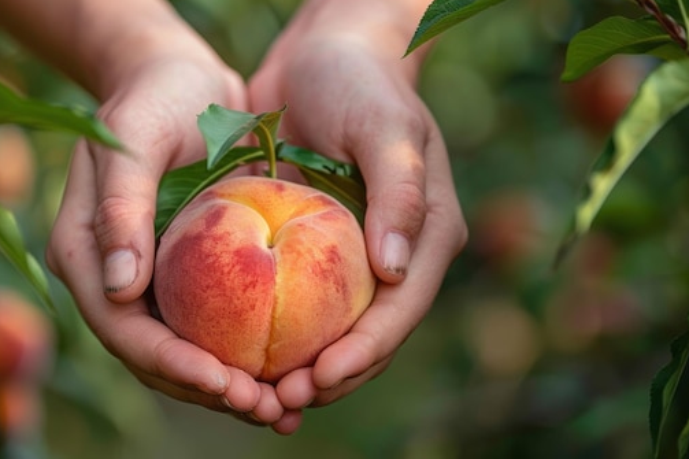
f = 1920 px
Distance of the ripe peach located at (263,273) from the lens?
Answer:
26.9in
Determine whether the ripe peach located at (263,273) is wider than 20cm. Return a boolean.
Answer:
false
